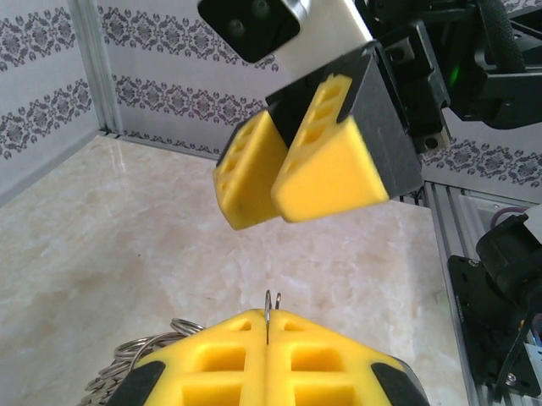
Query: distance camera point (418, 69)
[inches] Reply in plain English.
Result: Measured from the camera, point (418, 69) is 5.9 inches away.
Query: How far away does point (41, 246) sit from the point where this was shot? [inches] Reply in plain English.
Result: The estimated depth of point (41, 246) from the camera is 18.9 inches.
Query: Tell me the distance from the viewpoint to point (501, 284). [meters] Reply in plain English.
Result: Relative to the camera, point (501, 284) sits at a depth of 0.367 meters.
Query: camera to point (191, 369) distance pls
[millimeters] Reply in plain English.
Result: Along the camera's viewing axis, point (191, 369) is 66 millimeters out.
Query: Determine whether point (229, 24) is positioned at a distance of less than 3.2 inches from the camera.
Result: no
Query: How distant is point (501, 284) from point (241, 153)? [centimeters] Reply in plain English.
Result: Between point (241, 153) and point (501, 284), the distance is 36.3 centimeters.
